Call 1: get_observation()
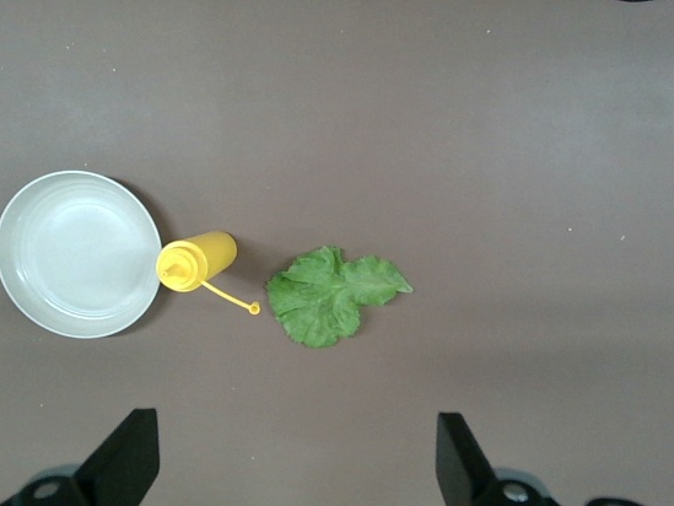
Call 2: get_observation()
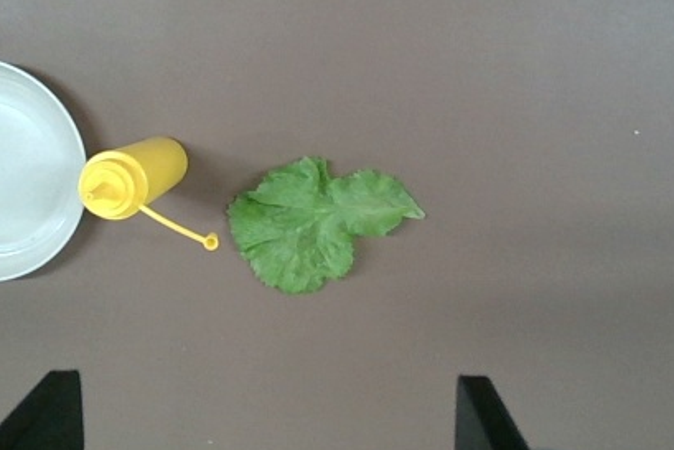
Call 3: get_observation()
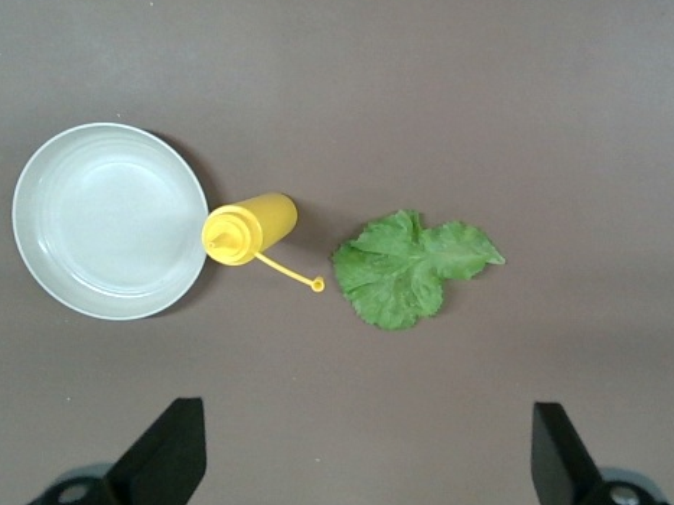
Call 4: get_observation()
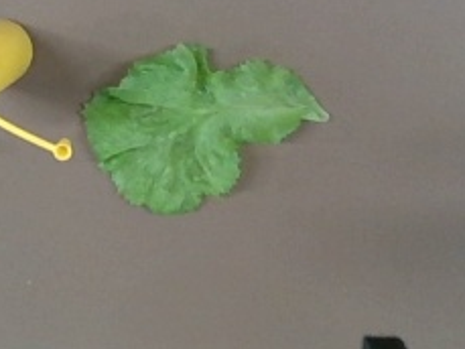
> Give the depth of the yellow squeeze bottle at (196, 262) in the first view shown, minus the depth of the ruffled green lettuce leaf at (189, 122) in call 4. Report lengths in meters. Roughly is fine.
-0.13 m
